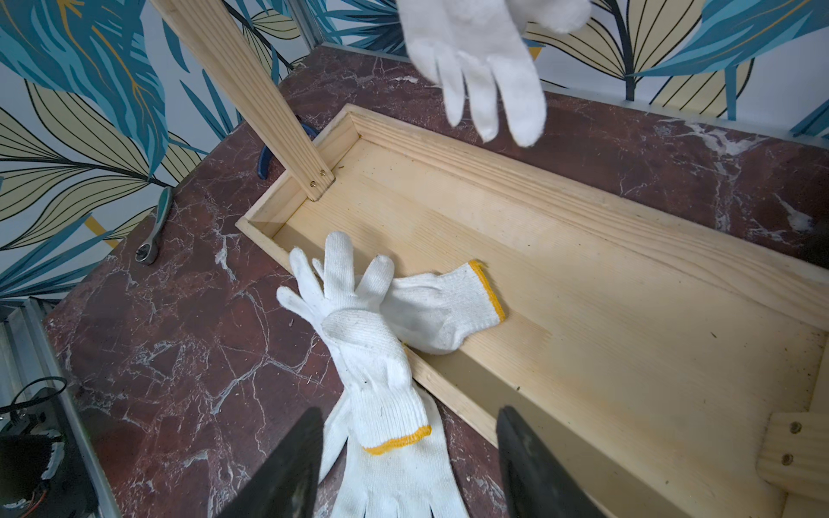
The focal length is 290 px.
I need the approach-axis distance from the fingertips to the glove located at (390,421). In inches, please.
Roughly 4.4 in.
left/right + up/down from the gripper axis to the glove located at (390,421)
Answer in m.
Move the gripper 0.018 m to the left and 0.158 m down.
